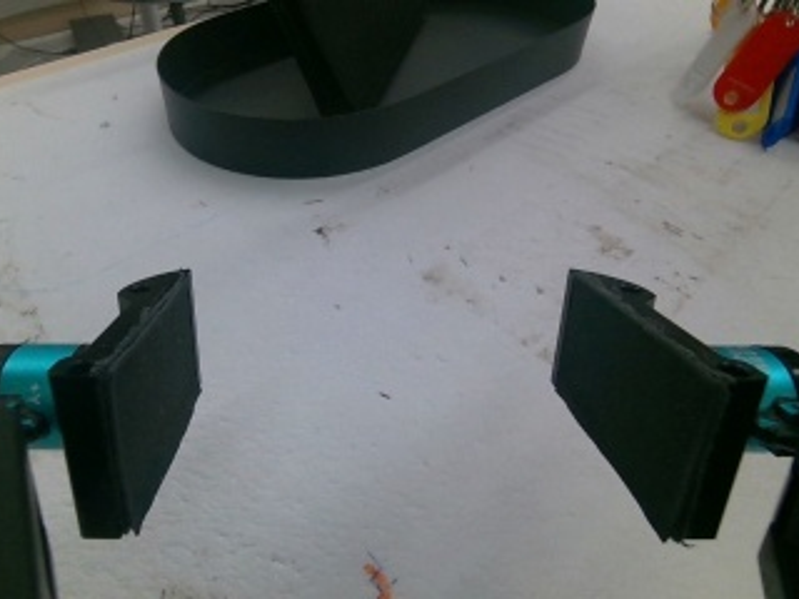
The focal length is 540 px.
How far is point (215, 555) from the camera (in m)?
0.137
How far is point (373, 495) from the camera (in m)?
0.147
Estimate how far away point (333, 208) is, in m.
0.241
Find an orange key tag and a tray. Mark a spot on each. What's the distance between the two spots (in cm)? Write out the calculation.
Orange key tag: at (772, 43), depth ≈ 25.6 cm
Tray: at (260, 128), depth ≈ 23.9 cm
Difference across the image ≈ 24.5 cm
Depth difference = 25.6 - 23.9 = 1.7 cm
Straight-line distance = sqrt(difference across the image^2 + depth difference^2) = sqrt(24.5^2 + 1.7^2) = 24.6 cm
